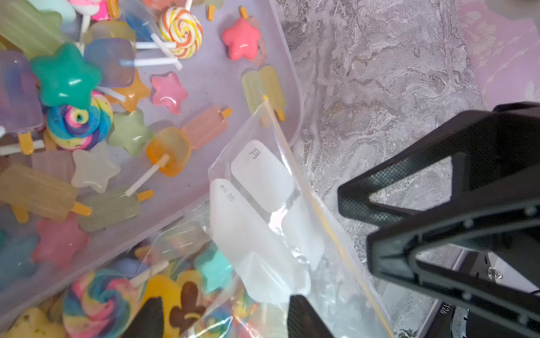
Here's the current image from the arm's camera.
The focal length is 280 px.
measured depth of the surface at [7, 111]: 9 centimetres
measured depth of the surface at [468, 303]: 11 centimetres
measured depth of the surface at [436, 148]: 15 centimetres
measured depth of the surface at [67, 223]: 11 centimetres
measured depth of the surface at [62, 184]: 11 centimetres
